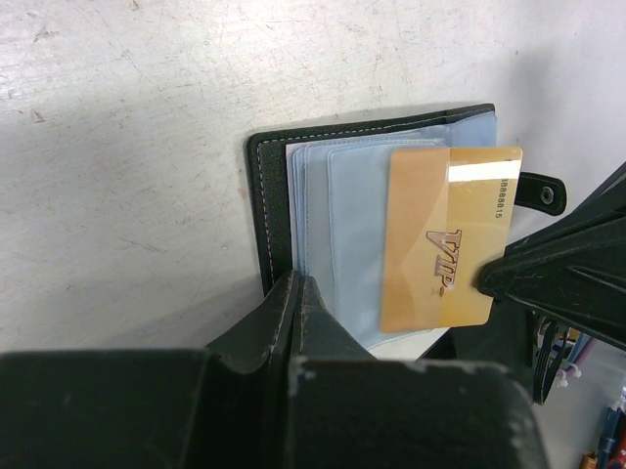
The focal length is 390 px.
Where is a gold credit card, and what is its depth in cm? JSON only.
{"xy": [451, 199], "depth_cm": 15.3}
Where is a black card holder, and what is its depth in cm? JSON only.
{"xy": [266, 161], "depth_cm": 13.4}
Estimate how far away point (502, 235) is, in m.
0.163
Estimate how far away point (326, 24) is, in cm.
14.2
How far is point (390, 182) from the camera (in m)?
0.148
